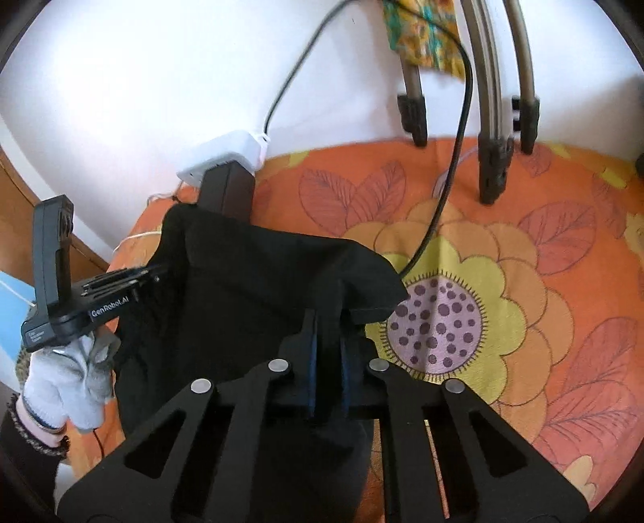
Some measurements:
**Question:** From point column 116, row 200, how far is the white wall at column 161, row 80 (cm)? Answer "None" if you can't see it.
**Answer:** 48.7

